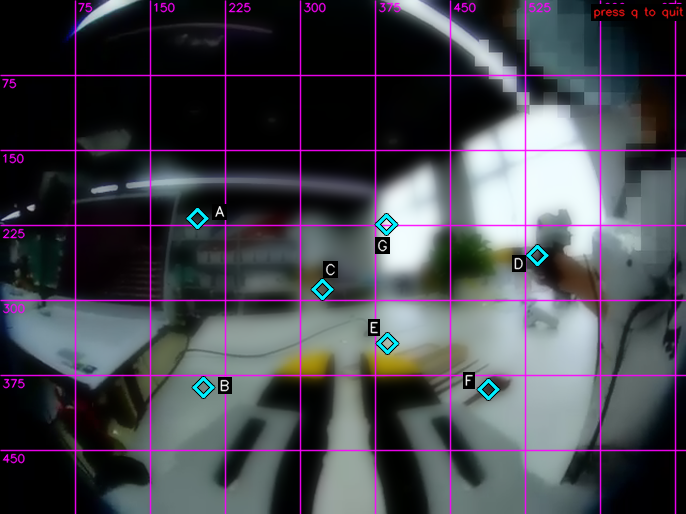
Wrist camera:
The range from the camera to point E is 0.56 m.
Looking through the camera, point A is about 4.32 m away.
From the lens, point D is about 0.28 m away.
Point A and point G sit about 4.28 m from each other.
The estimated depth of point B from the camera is 0.28 m.
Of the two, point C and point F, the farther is point C.
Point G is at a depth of 4.45 m.
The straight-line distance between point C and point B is 2.78 m.
